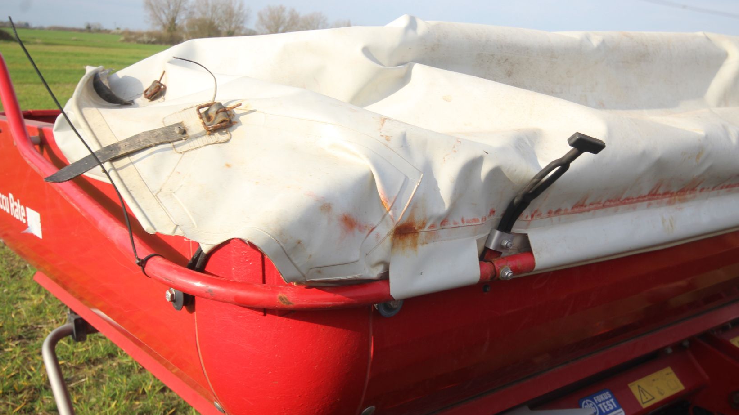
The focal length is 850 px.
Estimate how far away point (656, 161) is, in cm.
133.7
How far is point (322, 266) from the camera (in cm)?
103.1
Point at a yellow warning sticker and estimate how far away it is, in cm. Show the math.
Pixel: (656, 387)
Opposite edges: (634, 394), (678, 378)
Size in the image = √((678 - 634)² + (394 - 378)²) = 47 px
Real size ≈ 9.6 cm
Depth = focal length × real size / size in the image = 850 × 9.6 / 47 = 173.6 cm
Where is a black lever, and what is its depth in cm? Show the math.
Pixel: (540, 188)
Opposite edges: (486, 246), (588, 136)
Size in the image = √((588 - 486)² + (246 - 136)²) = 150 px
Real size ≈ 20.5 cm
Depth = focal length × real size / size in the image = 850 × 20.5 / 150 = 116.2 cm
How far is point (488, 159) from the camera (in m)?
1.154
